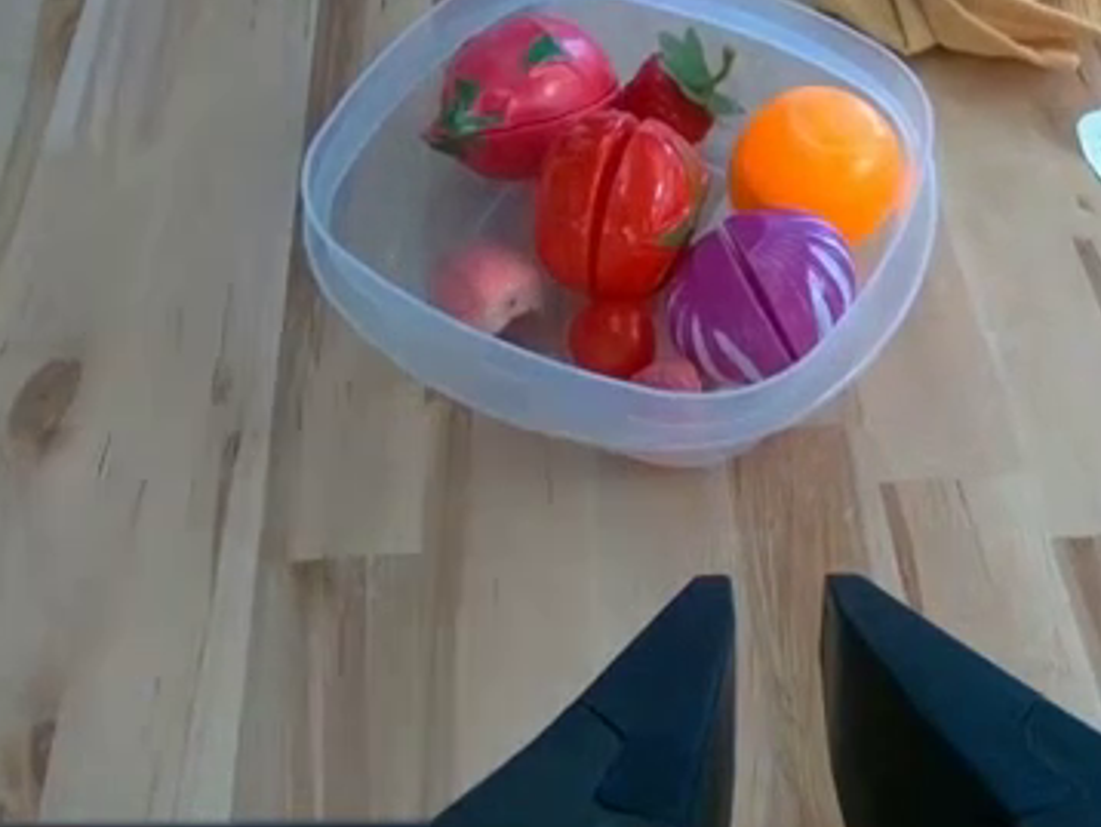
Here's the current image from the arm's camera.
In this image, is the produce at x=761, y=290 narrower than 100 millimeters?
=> yes
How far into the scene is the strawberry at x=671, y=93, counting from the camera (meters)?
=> 0.32 meters
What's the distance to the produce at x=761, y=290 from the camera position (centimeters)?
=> 28 centimeters
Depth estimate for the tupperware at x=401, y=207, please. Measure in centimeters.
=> 34 centimeters
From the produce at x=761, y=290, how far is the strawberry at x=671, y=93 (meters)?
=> 0.08 meters
